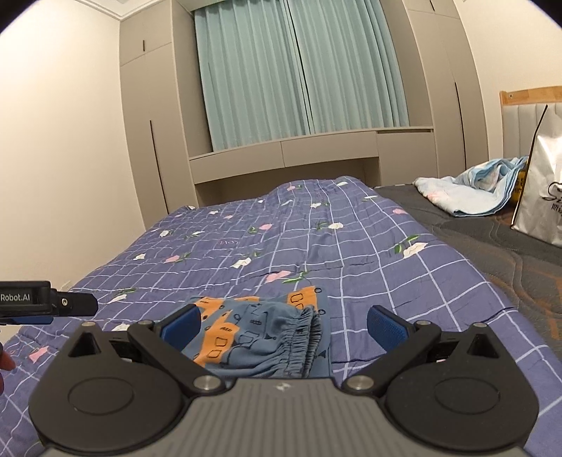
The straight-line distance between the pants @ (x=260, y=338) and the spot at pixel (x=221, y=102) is 2.333 metres.
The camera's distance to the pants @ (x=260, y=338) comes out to 0.251 metres.
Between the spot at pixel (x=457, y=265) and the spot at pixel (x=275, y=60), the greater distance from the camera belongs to the spot at pixel (x=275, y=60).
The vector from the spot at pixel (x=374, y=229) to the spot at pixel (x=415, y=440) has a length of 0.557 metres.
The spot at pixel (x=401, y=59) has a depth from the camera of 1.688 metres.
